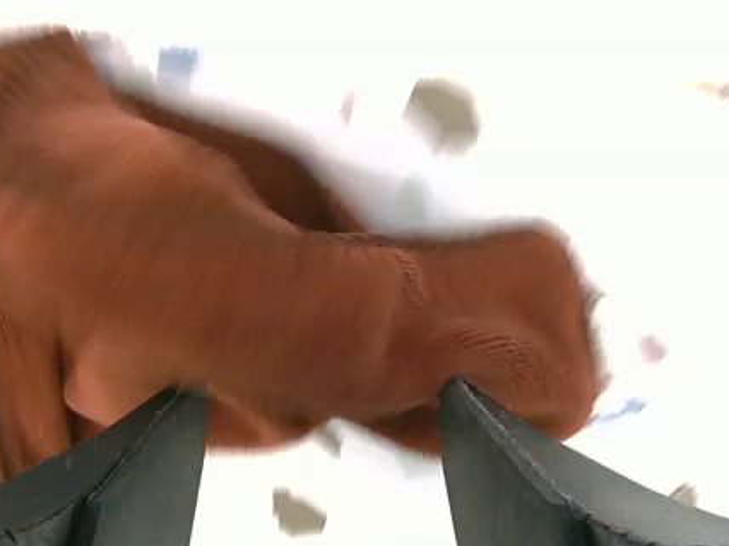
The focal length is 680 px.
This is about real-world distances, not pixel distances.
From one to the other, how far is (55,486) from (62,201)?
90 millimetres

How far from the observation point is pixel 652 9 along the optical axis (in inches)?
6.69

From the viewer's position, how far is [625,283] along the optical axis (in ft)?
0.604

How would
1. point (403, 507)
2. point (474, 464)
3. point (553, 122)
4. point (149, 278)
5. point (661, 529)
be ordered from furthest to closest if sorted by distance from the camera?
1. point (403, 507)
2. point (553, 122)
3. point (149, 278)
4. point (474, 464)
5. point (661, 529)

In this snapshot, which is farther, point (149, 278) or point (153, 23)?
point (153, 23)

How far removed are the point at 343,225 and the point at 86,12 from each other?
0.090m

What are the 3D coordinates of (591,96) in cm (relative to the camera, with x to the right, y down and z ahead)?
(5.7, -4.4, 17.5)

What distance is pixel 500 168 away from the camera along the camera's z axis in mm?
181

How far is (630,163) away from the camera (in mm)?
178

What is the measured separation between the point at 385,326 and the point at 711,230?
0.294 feet

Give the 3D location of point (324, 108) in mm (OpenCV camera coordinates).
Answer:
(-11, -43, 181)

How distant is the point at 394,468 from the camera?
0.201 m

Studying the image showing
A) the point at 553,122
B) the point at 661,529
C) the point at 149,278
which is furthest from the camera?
the point at 553,122

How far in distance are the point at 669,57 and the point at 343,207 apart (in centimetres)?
8.9

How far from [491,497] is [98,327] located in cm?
10.0

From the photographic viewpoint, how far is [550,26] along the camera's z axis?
0.566 ft

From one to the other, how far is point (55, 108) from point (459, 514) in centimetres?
13.9

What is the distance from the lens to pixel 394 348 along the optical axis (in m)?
0.164

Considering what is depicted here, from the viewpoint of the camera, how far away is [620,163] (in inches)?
7.00

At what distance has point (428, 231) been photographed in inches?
7.30

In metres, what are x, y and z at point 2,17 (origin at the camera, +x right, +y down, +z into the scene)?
(-0.100, -0.070, 0.182)

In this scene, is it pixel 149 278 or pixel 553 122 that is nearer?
pixel 149 278
